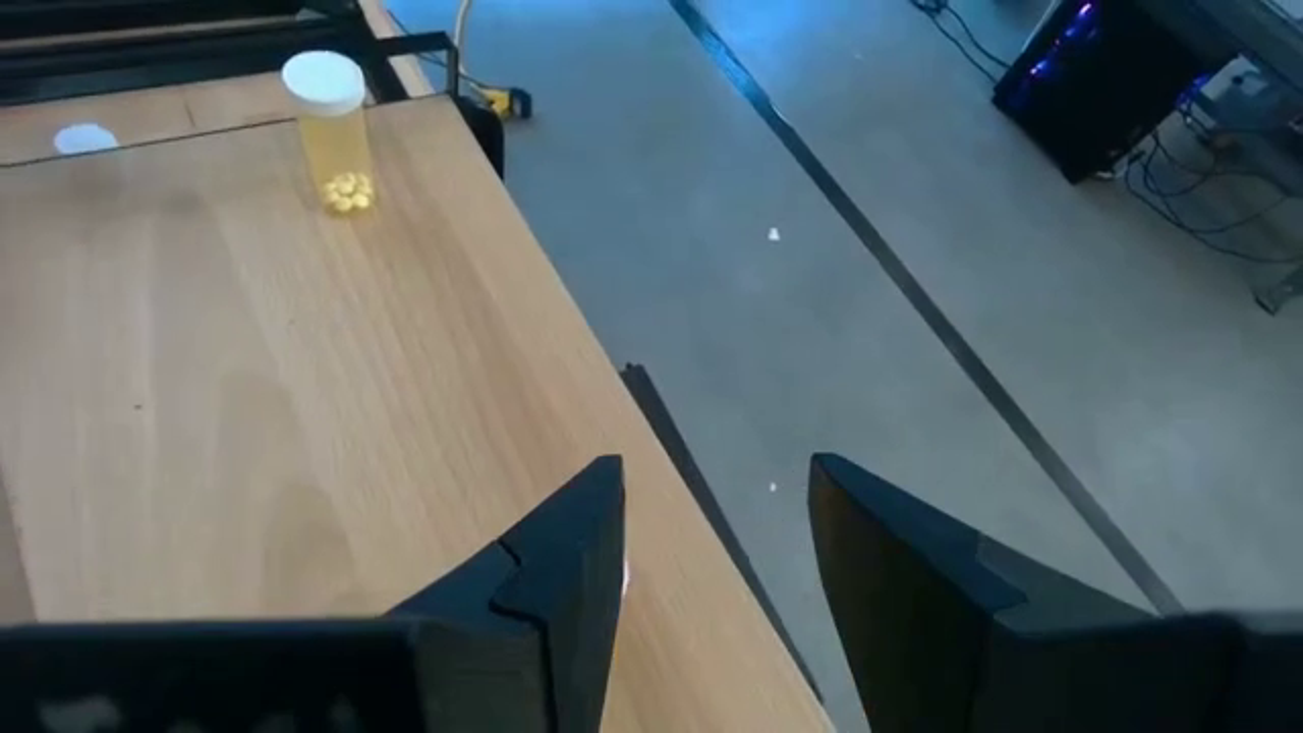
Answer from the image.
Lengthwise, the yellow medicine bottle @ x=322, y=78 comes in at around 6 centimetres.
